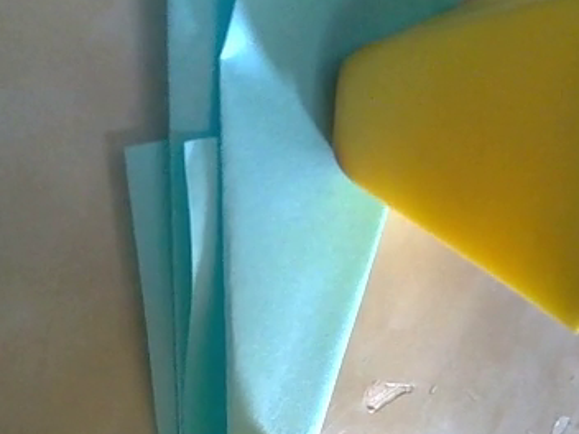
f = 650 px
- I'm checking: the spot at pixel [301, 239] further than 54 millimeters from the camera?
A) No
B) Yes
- B
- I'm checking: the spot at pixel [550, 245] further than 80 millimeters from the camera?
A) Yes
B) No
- B
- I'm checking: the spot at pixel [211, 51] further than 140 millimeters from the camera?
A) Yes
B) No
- B
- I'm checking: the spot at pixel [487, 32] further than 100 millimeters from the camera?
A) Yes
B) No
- B
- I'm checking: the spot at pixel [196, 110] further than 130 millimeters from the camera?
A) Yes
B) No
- B
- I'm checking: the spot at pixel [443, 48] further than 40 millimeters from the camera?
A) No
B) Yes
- B
